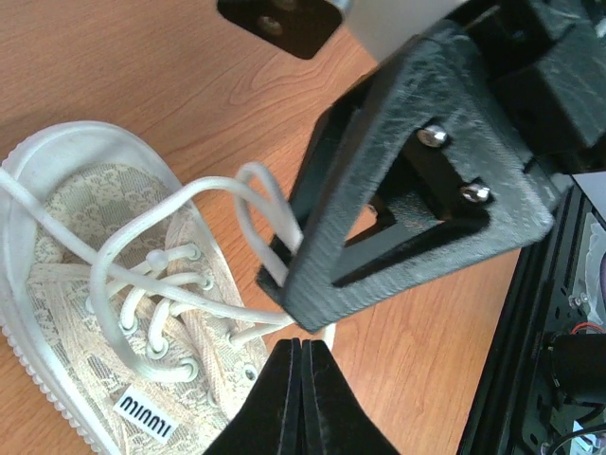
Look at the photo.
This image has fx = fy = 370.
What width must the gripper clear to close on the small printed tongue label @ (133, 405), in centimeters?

1.0 cm

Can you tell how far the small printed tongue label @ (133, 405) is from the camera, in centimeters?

14.2 cm

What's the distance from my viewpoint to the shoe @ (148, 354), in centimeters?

14.8 cm

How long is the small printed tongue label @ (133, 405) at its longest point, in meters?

0.024 m

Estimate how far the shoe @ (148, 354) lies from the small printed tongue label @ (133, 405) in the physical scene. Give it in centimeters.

1.9 cm

